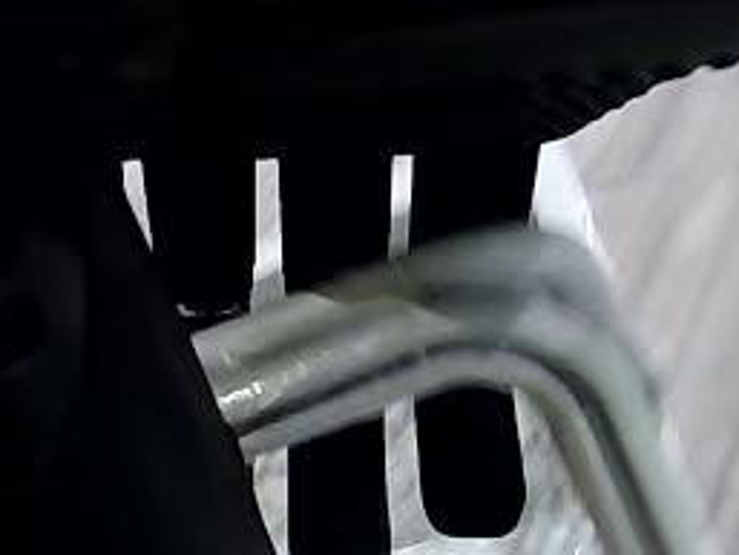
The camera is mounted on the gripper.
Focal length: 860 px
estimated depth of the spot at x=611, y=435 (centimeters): 10
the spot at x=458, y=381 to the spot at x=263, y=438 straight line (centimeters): 2
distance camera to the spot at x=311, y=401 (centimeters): 9
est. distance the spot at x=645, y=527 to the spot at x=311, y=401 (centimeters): 4
